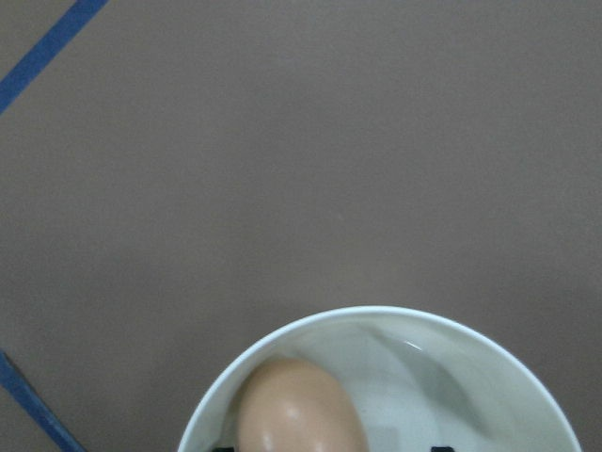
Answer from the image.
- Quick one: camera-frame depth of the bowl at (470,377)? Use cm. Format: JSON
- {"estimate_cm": 15.7}
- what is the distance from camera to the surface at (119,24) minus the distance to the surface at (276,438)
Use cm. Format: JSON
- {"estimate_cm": 4.7}
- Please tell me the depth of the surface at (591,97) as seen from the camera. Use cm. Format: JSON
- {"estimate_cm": 17.1}
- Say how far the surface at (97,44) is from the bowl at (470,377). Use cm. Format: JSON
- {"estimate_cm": 19.7}
